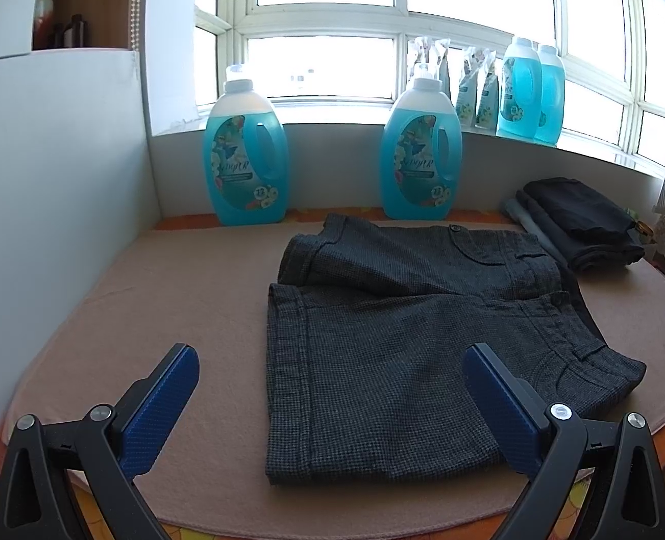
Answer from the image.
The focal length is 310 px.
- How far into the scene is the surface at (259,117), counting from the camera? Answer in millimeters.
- Depth: 500 millimeters.
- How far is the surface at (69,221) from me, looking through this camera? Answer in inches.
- Depth: 13.6 inches.
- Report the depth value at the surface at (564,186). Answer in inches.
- That's 22.4 inches.
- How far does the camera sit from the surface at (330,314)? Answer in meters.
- Estimated at 0.351 meters.
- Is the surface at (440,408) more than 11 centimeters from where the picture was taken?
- Yes
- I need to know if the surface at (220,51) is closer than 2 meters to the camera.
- Yes
